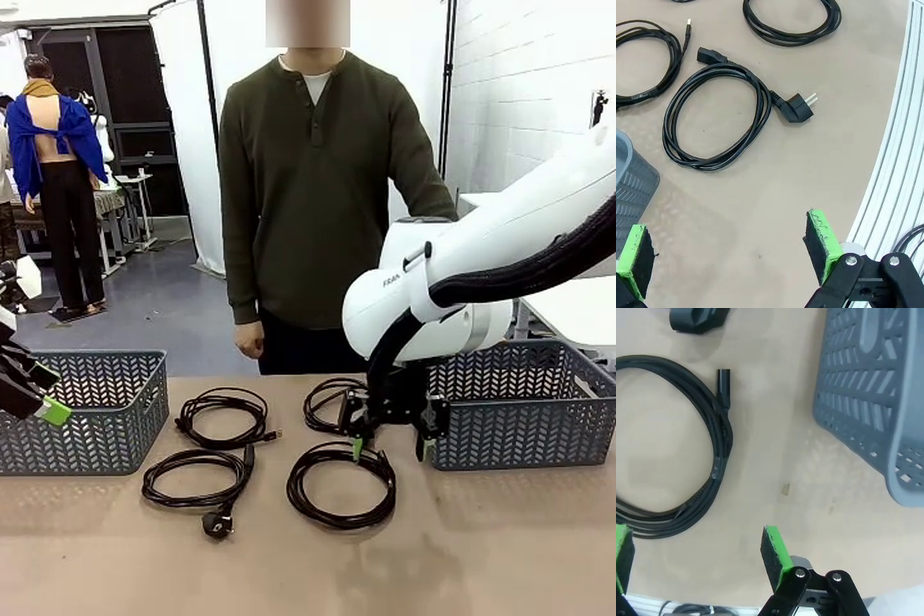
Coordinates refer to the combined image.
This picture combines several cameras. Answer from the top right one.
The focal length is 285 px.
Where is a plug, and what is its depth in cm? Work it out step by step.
Pixel: (795, 108)
Edge pixels: (793, 122), (794, 95)
Size in pixels = √((794 − 793)² + (122 − 95)²) = 27 px
Physical size ≈ 3.6 cm
Distance = focal length × physical size ÷ size in pixels = 285 × 3.6 ÷ 27 = 38.0 cm
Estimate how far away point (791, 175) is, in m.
0.371
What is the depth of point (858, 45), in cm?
42.4
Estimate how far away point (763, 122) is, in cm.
38.2
